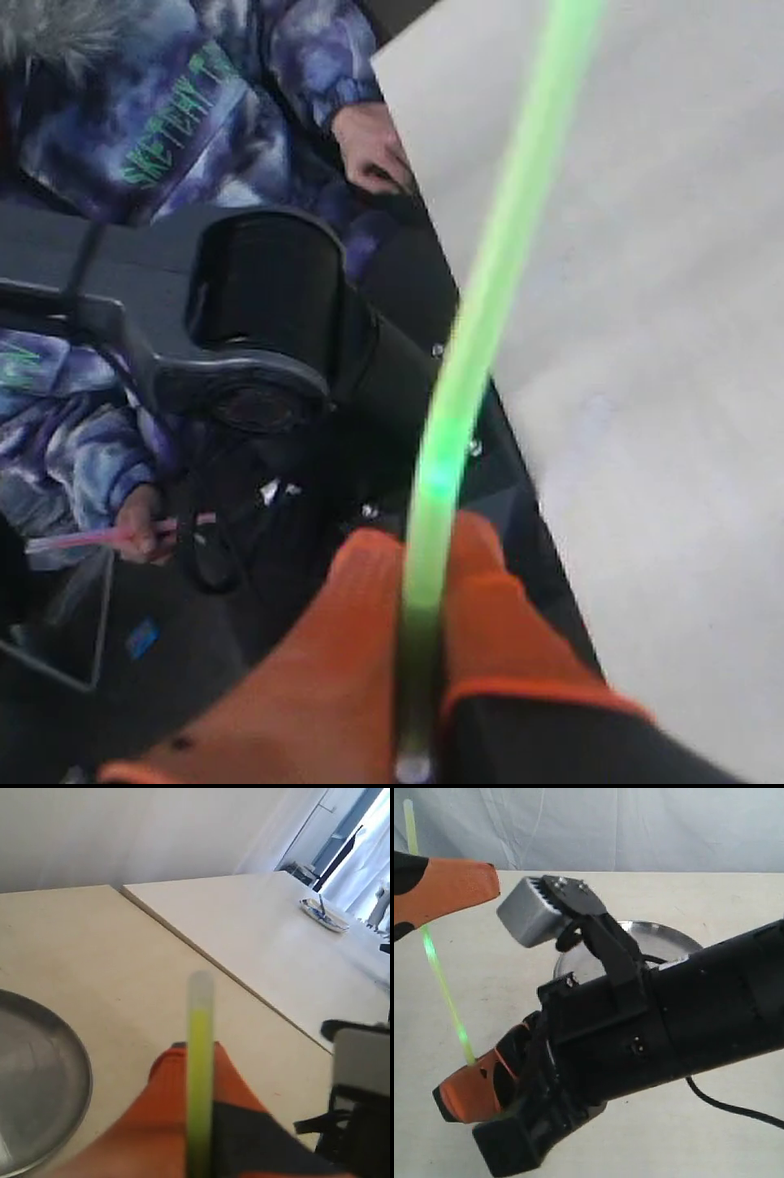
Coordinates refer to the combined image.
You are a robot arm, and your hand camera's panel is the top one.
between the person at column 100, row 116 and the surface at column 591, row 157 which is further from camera The person at column 100, row 116
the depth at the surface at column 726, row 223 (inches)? Roughly 16.8 inches
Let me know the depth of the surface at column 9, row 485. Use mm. Roughly 1328 millimetres
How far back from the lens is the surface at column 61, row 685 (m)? Roughly 2.131 metres
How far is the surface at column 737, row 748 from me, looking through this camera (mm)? Roughly 314 millimetres
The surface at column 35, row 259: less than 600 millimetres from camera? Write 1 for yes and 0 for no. 1
